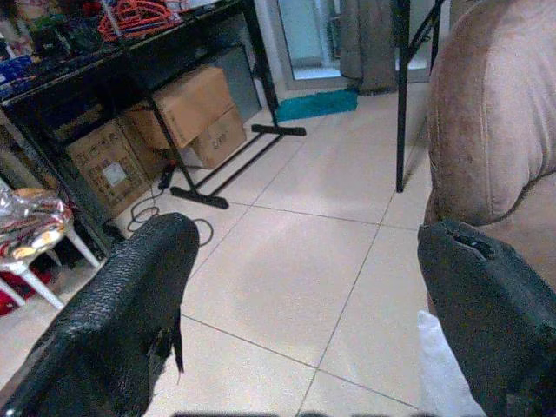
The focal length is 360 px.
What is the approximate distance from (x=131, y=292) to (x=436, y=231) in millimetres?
73

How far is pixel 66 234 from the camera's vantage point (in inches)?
49.68

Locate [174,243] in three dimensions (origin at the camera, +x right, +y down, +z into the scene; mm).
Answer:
(-26, 8, 82)

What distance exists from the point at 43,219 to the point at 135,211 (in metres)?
0.52

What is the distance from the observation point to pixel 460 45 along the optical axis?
2.043 ft

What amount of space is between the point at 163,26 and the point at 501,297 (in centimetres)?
145.5

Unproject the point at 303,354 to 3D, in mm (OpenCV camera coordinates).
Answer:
(51, 395, 950)

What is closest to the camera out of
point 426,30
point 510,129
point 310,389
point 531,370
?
point 531,370

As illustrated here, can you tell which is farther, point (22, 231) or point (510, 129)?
point (22, 231)

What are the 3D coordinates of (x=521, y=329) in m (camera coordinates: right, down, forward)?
(0.041, 0.021, 0.061)

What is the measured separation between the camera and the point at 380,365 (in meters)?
0.88

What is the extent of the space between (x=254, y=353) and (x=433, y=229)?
981mm

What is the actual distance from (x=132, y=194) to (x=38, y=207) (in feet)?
1.92

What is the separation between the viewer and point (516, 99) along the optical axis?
597 mm

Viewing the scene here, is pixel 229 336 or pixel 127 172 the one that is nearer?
pixel 229 336

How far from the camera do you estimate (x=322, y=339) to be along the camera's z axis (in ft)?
3.17

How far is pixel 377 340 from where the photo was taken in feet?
3.05

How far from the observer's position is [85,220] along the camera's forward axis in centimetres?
130.7

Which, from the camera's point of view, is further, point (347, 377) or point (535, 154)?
point (347, 377)

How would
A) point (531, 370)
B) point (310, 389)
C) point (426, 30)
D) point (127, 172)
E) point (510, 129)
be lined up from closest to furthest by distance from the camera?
point (531, 370) → point (510, 129) → point (310, 389) → point (426, 30) → point (127, 172)

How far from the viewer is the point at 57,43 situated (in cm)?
137.5

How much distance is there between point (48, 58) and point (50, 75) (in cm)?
24.0

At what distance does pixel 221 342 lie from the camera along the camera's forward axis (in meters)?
1.03
